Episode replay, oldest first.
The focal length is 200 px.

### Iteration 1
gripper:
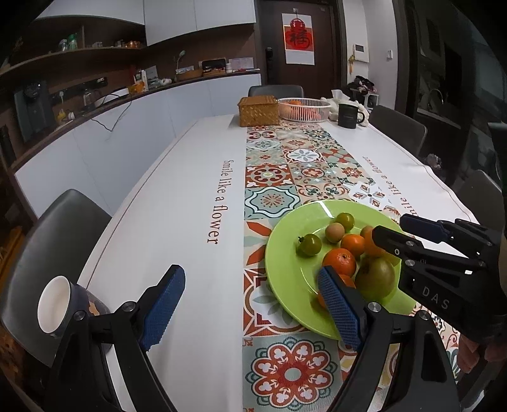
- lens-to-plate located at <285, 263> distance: 22.4 cm
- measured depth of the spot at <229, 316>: 19.6 cm
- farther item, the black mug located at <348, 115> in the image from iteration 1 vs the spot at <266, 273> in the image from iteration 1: The black mug located at <348, 115> in the image from iteration 1

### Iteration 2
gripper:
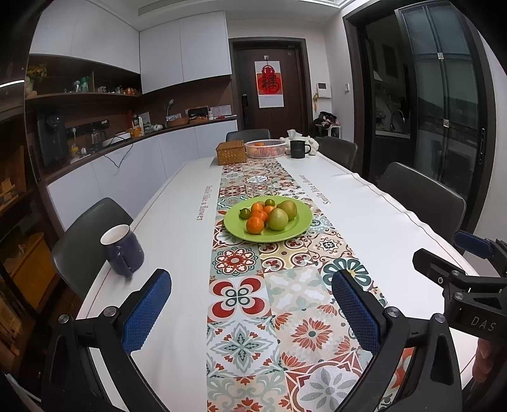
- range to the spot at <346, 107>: 175.2 cm
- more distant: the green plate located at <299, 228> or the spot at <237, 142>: The spot at <237, 142>
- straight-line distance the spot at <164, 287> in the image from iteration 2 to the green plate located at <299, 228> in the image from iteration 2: 35.4 cm
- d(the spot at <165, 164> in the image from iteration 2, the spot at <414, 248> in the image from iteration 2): 224.4 cm
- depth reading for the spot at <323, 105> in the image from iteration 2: 209.8 cm
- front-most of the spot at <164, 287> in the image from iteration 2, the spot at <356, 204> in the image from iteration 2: The spot at <164, 287> in the image from iteration 2
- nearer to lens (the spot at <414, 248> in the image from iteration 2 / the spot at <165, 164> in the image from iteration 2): The spot at <414, 248> in the image from iteration 2
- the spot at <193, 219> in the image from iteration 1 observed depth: 32.5 cm
